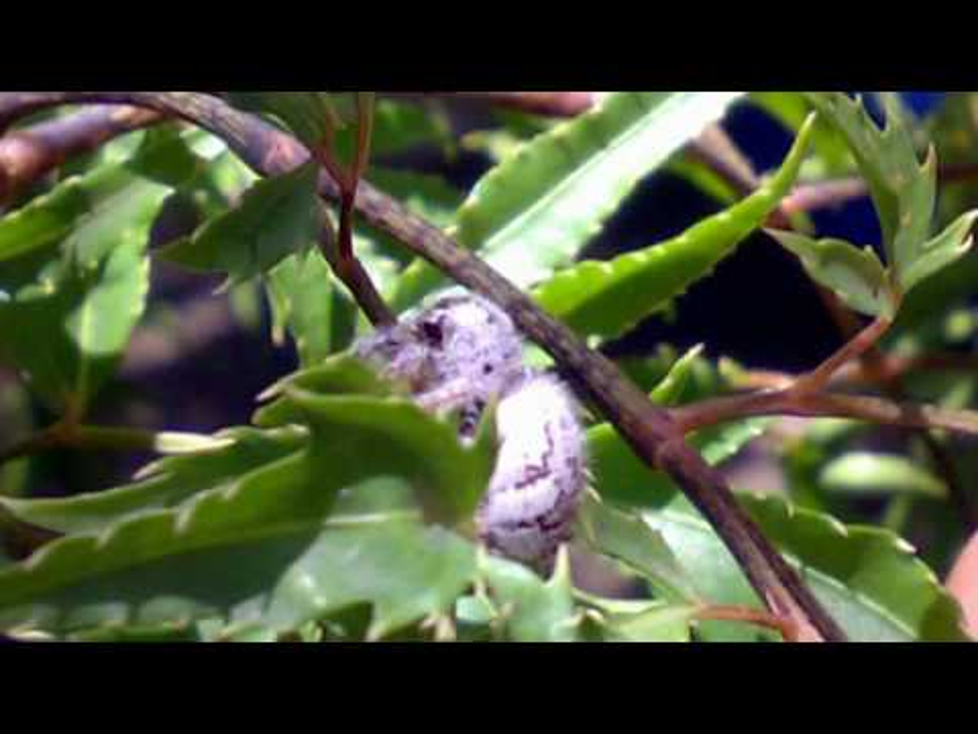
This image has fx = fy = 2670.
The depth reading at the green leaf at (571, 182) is 6.3 inches.
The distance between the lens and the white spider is 4.9 inches.
